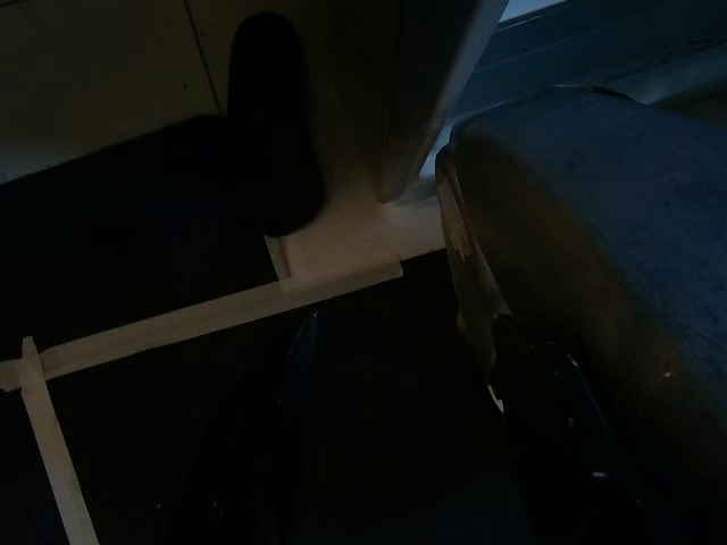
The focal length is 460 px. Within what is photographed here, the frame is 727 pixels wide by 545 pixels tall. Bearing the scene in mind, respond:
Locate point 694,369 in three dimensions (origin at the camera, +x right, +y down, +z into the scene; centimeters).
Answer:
(5.1, 1.6, 7.2)

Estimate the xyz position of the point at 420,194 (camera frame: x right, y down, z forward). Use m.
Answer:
(0.056, -0.078, 0.485)

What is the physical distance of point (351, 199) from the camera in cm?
48.8

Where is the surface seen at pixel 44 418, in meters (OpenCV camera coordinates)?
(-0.353, 0.163, 0.500)

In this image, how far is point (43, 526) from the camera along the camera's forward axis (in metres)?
0.504

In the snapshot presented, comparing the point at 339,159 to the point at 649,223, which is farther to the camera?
the point at 339,159

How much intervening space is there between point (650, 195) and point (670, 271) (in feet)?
0.048

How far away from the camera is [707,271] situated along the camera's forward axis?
7.7cm

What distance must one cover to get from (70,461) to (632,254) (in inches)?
23.53

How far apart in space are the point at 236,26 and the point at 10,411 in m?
0.486

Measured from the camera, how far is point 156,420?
19.49 inches

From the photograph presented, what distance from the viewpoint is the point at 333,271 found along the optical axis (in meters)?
0.489

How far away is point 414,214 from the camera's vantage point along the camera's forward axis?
0.486 metres

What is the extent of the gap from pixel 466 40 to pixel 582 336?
0.299ft

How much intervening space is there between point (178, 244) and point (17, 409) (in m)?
0.256

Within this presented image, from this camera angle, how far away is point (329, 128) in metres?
0.489

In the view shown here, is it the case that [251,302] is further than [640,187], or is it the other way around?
[251,302]

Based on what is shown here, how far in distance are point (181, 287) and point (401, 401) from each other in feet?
0.864

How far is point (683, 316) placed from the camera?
0.246ft

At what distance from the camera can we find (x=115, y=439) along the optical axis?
19.59 inches

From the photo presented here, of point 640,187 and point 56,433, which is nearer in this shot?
point 640,187
